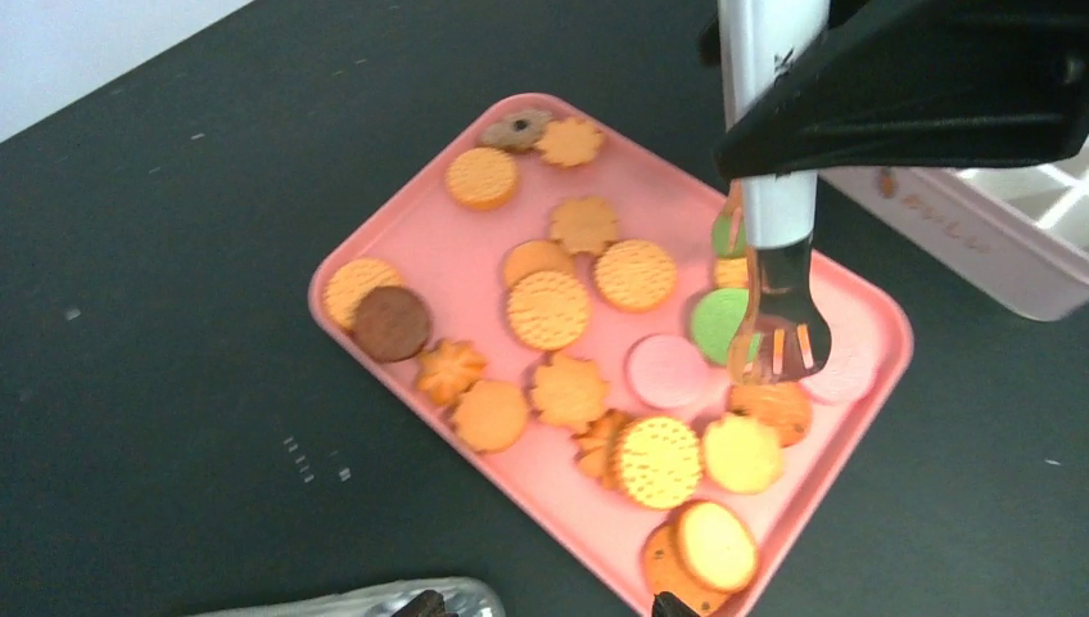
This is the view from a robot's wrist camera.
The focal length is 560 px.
Sweeping the dark brown cookie located at [391, 330] farther from the orange cookie located at [633, 269]: fingers go on which side of the dark brown cookie located at [391, 330], right or left, in the camera view?
(1) left
(2) right
Answer: 2
Sweeping a sheet leftward across the whole view, which ends up covered last: the dark brown cookie located at [391, 330] or the orange cookie located at [633, 269]?
(1) the orange cookie
(2) the dark brown cookie
Answer: 2
